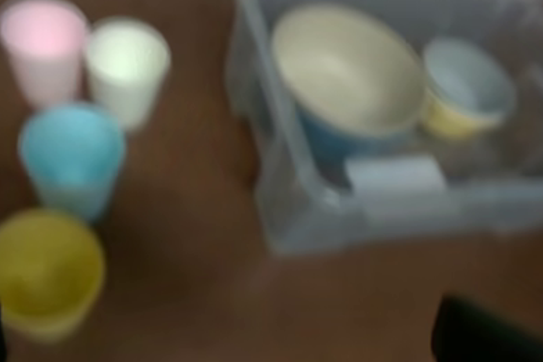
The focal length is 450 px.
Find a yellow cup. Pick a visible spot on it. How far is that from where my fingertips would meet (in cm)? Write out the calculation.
Where the fingertips would meet: pixel (204, 319), depth ≈ 9.5 cm
Yellow cup: pixel (42, 258), depth ≈ 34.6 cm
Forward = object depth - fingertip depth = 34.6 - 9.5 = 25.1 cm
Right of the fingertips ≈ -12.8 cm
Down from the fingertips ≈ 4.3 cm
Total distance = √(forward² + right² + down²) = √(25.1² + (-12.8)² + 4.3²) = 28.5 cm
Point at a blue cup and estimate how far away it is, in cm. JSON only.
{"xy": [72, 146], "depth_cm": 38.1}
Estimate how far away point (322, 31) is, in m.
0.500
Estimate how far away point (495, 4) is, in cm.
52.4
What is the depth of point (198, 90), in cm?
52.1
